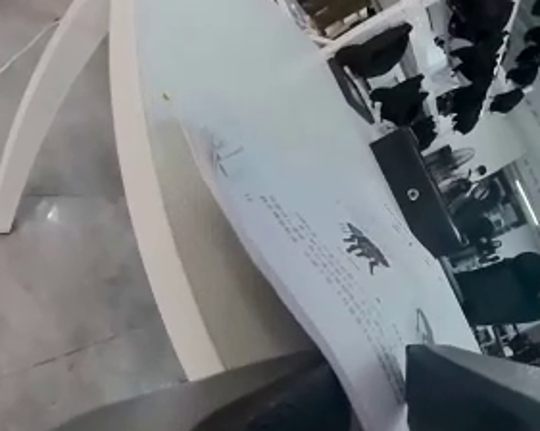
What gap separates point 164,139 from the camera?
12.5 centimetres

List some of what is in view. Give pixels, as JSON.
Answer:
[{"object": "open book", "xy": [319, 249]}]

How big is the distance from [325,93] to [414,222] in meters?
0.257

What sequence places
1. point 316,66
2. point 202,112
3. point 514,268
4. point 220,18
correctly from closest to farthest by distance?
point 202,112 < point 220,18 < point 316,66 < point 514,268

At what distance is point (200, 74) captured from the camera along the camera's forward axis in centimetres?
16.8

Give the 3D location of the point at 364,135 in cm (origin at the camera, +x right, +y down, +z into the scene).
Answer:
(16.4, -14.6, 49.3)

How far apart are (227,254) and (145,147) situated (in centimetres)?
5.4

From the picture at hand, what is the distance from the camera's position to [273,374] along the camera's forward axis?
76 millimetres

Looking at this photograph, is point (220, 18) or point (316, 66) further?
point (316, 66)

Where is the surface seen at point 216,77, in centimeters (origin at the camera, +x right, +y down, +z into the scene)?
(-3.7, -8.5, 17.9)

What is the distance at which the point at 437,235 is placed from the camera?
1.395 ft

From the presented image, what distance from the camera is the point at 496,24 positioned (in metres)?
0.650

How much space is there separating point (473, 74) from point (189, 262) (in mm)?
1507

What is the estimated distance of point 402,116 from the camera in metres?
1.245

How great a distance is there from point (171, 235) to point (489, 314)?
1202mm

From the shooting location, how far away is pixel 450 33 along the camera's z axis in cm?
79.3

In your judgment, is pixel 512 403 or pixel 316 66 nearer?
pixel 512 403

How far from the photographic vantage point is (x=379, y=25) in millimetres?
706
